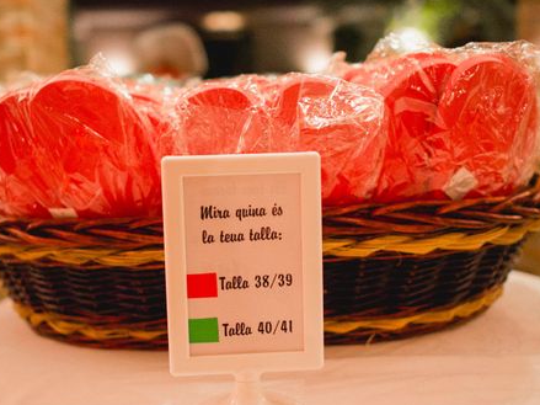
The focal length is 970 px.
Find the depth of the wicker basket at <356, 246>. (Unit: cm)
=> 82.1
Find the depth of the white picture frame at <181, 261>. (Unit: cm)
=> 71.7
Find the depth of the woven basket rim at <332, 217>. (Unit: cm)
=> 81.8
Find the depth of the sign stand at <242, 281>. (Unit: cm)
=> 72.3
